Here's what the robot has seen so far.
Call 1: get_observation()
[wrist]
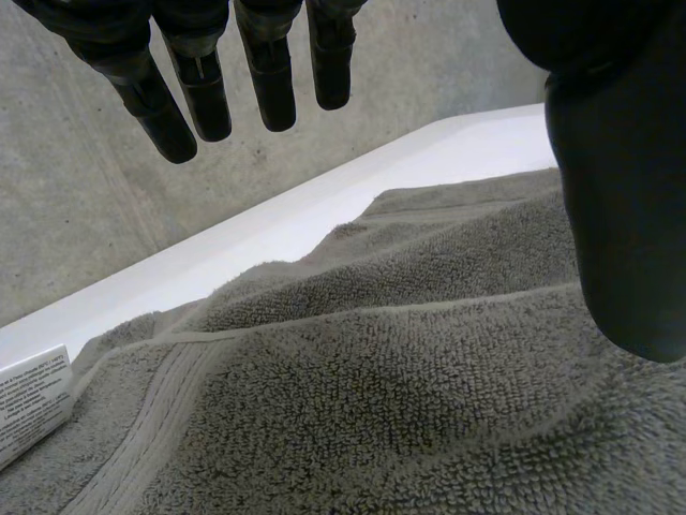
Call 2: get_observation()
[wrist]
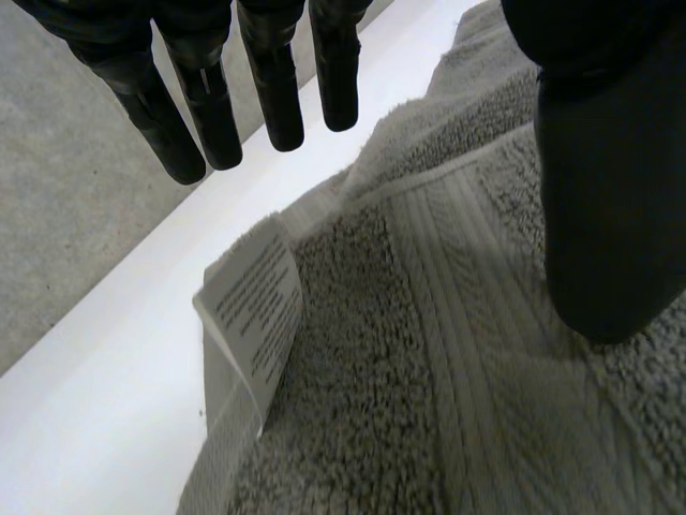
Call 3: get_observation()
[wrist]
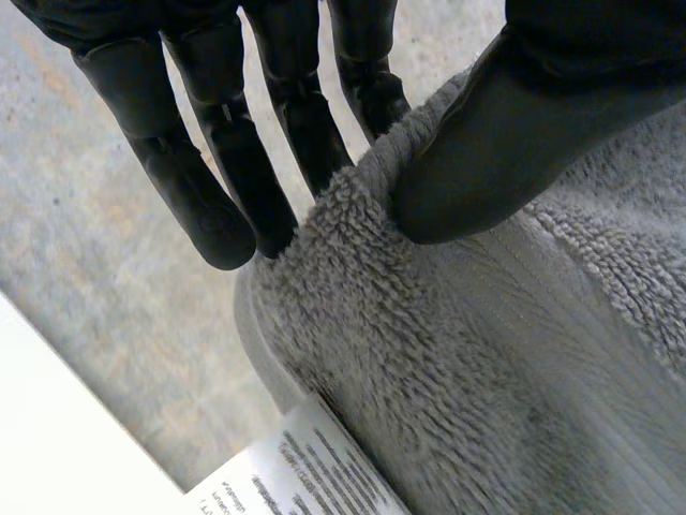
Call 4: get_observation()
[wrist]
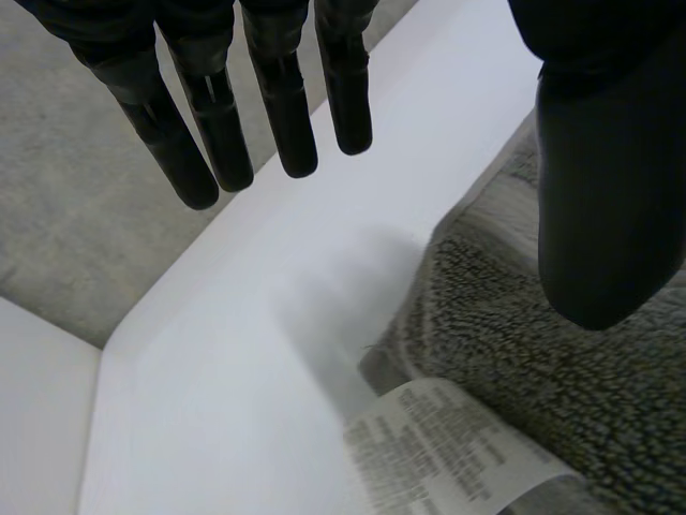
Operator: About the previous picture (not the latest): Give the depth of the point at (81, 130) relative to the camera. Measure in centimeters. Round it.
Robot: 56 centimetres.
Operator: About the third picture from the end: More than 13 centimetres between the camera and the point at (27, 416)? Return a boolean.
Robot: True
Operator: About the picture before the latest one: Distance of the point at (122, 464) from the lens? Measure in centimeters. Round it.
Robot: 54 centimetres.
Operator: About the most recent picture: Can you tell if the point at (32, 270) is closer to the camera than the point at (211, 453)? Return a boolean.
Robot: False
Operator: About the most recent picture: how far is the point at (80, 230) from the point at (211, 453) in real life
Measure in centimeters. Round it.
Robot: 40 centimetres.
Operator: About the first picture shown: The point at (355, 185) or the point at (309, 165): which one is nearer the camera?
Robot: The point at (355, 185).
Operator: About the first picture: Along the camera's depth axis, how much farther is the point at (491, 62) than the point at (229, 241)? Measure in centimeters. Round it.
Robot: 47 centimetres.
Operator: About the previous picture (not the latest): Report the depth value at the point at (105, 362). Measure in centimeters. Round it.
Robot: 58 centimetres.
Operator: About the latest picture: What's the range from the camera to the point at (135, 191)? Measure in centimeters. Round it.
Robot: 53 centimetres.
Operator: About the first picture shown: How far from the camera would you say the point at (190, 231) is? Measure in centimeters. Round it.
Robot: 64 centimetres.
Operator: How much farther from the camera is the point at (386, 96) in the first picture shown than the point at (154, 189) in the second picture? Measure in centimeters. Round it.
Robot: 33 centimetres.
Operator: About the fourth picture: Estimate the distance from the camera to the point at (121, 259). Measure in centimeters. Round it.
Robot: 55 centimetres.
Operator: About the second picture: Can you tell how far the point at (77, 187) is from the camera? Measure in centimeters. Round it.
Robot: 45 centimetres.
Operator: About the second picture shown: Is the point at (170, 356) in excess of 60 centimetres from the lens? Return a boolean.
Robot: False
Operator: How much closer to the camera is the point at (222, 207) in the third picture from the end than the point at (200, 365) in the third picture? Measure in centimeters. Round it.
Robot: 19 centimetres.
